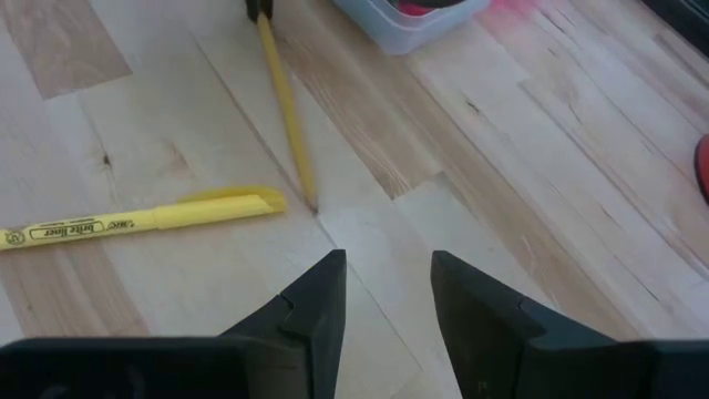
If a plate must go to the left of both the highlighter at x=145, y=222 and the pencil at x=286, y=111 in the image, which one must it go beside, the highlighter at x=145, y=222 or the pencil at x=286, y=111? the highlighter
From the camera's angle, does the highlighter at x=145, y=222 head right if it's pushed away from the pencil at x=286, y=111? no
